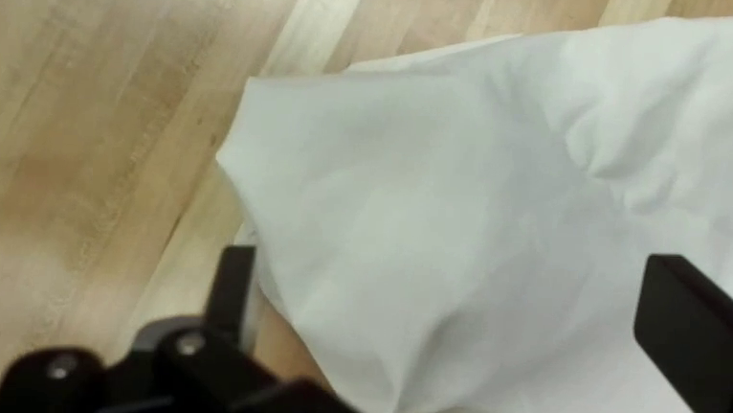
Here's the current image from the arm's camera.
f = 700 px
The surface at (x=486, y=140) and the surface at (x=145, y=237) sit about 16 centimetres from each other.
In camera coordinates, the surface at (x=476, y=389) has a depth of 25 centimetres.
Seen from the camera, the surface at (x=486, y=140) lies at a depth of 26 centimetres.
